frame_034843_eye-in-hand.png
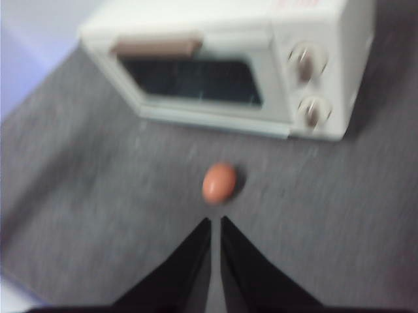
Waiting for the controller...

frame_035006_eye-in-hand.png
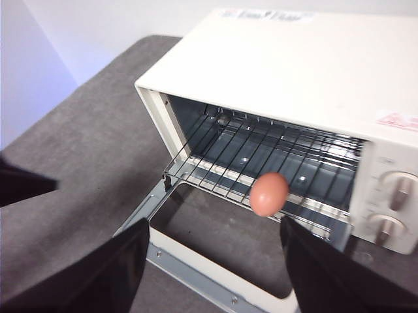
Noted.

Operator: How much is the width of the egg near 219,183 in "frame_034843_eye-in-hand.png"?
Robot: Approximately 0.042 metres
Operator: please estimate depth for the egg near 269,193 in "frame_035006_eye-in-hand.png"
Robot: Approximately 0.362 metres
